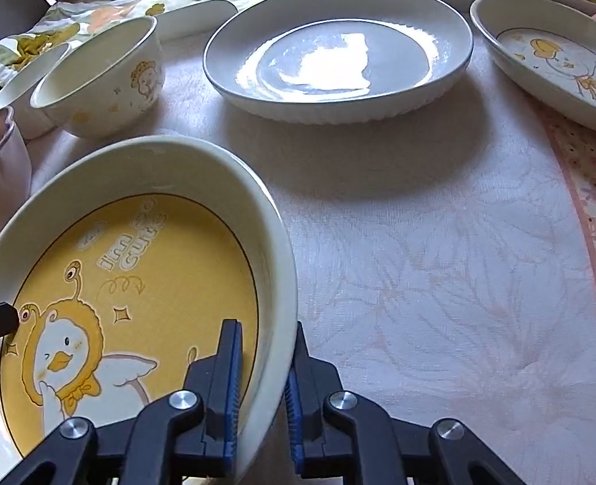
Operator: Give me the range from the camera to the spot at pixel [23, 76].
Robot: The camera is 272 millimetres from the spot at pixel [23, 76].
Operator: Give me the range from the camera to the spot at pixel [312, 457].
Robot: The camera is 67 millimetres from the spot at pixel [312, 457].
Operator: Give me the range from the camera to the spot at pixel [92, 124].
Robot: The camera is 204 millimetres from the spot at pixel [92, 124].
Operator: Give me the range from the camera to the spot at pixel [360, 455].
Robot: The camera is 63 millimetres from the spot at pixel [360, 455].
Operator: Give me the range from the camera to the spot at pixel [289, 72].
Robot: The camera is 227 millimetres from the spot at pixel [289, 72].
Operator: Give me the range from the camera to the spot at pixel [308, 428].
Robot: The camera is 74 millimetres from the spot at pixel [308, 428].
